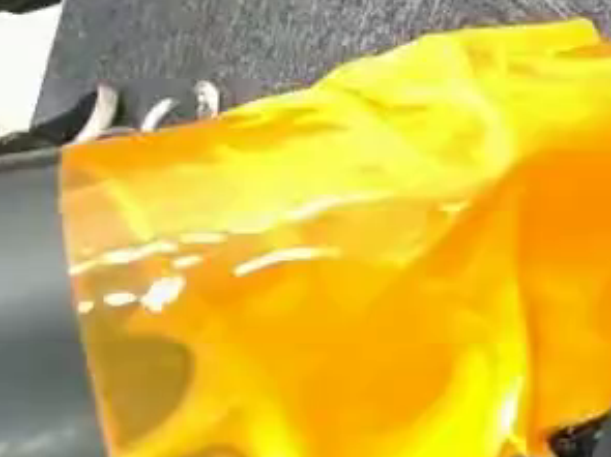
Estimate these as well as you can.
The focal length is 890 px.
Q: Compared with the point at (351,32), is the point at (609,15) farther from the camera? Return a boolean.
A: false
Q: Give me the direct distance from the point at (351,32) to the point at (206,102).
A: 15.5 cm
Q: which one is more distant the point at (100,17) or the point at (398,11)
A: the point at (100,17)
